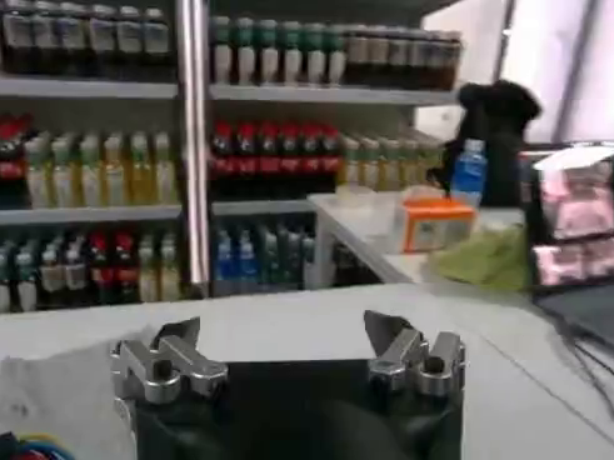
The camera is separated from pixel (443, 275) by 739 mm.
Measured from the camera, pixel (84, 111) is 1397 mm away.
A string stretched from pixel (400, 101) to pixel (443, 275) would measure 774 mm.
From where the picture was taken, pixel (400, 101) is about 1340 mm away.
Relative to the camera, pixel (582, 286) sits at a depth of 660 mm.
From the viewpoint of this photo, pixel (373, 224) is 996 mm away.
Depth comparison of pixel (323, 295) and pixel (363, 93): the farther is pixel (363, 93).
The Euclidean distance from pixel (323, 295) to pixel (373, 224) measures 400 mm.
